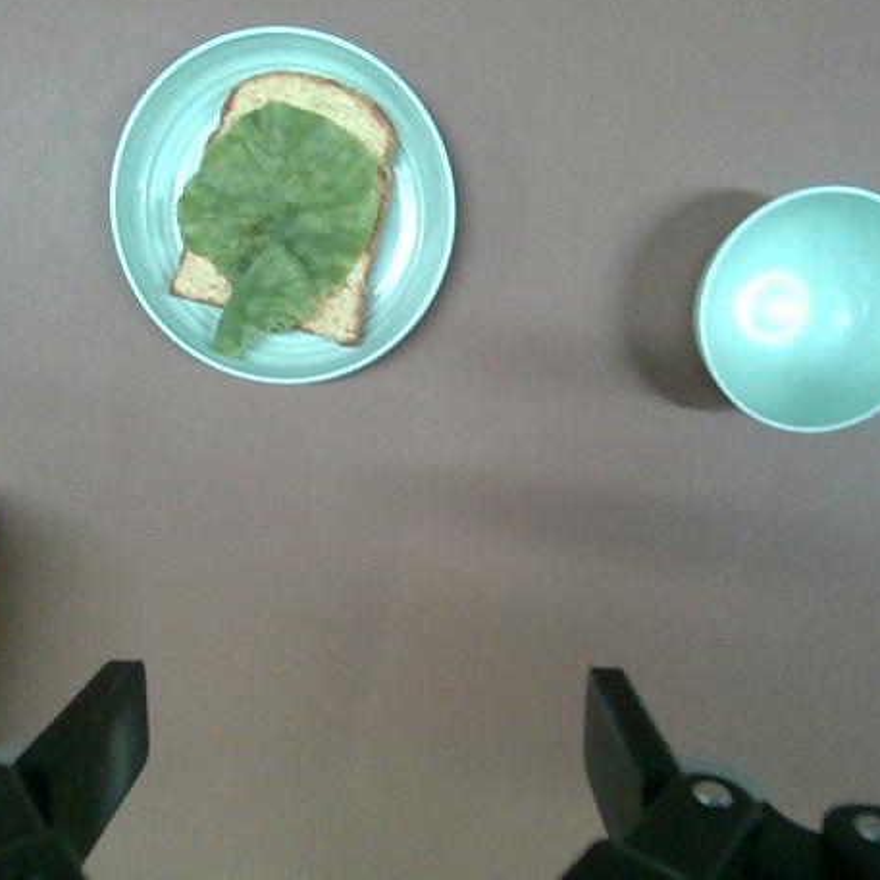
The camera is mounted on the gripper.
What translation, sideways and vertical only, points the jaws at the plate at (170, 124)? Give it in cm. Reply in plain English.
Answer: You point straight at the plate at (170, 124) after moving 13.2 centimetres to the left and 21.4 centimetres up.
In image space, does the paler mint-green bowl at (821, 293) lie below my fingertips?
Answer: No.
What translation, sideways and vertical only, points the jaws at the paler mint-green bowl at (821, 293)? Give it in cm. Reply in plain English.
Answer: You point straight at the paler mint-green bowl at (821, 293) after moving 25.6 centimetres to the right and 11.7 centimetres up.
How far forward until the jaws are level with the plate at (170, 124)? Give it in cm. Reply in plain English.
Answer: Looking down the gripper's axis, the fingertips are behind the plate at (170, 124) by 28.8 centimetres.
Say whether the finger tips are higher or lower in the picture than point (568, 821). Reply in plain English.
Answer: In the picture, the finger tips appear higher than point (568, 821).
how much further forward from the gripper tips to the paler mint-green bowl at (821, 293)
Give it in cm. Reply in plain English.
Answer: Counting only the direction the gripper points, the paler mint-green bowl at (821, 293) is ahead of the jaw tips by 29.6 centimetres.
